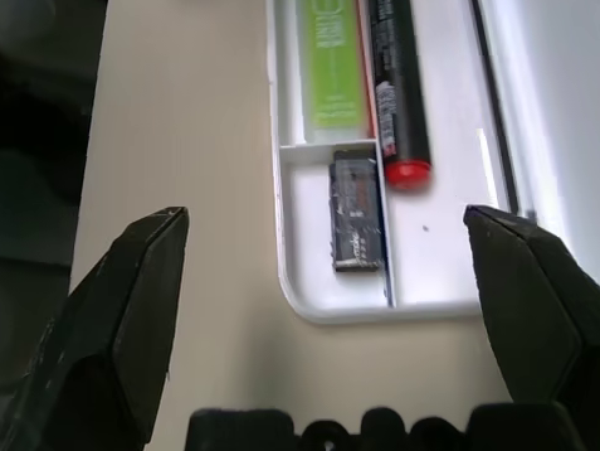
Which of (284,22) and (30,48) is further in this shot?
(30,48)

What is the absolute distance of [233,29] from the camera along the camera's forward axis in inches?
8.25

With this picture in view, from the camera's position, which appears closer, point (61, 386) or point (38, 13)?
point (61, 386)

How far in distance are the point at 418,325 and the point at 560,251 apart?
0.283ft

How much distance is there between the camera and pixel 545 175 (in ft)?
0.554

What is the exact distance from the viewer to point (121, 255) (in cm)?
9.7

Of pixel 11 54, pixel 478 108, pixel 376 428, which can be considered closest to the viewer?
pixel 376 428

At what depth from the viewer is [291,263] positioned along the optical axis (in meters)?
0.181

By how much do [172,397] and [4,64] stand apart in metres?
0.308

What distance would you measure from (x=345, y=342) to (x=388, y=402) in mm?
24

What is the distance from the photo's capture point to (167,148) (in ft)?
0.647

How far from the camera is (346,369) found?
0.173 metres

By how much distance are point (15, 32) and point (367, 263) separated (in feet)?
1.078

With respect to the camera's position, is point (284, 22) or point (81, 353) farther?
point (284, 22)

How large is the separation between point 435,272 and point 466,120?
61mm

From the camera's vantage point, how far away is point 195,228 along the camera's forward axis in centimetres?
18.9

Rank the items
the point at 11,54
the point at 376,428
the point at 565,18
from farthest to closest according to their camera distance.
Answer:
1. the point at 11,54
2. the point at 565,18
3. the point at 376,428

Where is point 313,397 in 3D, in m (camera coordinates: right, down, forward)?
(0.004, 0.058, 0.172)

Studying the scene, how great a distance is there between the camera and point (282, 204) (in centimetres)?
18.3

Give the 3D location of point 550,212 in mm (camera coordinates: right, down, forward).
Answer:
(83, -4, 166)

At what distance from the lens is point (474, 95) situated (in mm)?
192

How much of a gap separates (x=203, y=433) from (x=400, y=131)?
137 millimetres

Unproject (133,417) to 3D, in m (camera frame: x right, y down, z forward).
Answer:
(-0.028, 0.033, 0.086)
